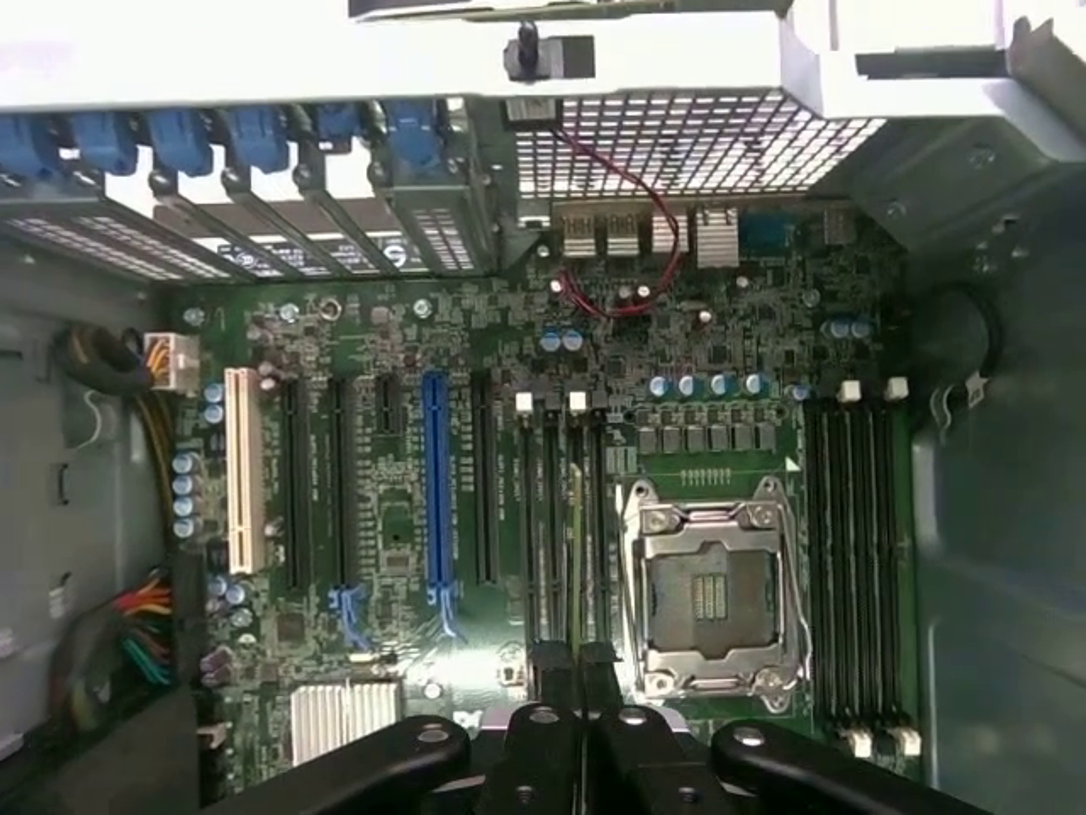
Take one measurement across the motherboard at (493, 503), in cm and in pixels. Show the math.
Physical span ≈ 31.8 cm
Endpoints: (175, 516), (907, 488)
Span in the image = √((907 − 175)² + (516 − 488)²) = 733 px
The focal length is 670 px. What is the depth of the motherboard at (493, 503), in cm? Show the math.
Depth = focal length × physical span ÷ span in the image = 670 × 31.8 ÷ 733 = 29.1 cm
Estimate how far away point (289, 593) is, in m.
0.290
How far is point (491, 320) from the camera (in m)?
0.293
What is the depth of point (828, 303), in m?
0.294
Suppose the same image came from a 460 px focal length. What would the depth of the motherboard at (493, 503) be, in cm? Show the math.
Depth = focal length × physical span ÷ span in the image = 460 × 31.8 ÷ 733 = 20.0 cm
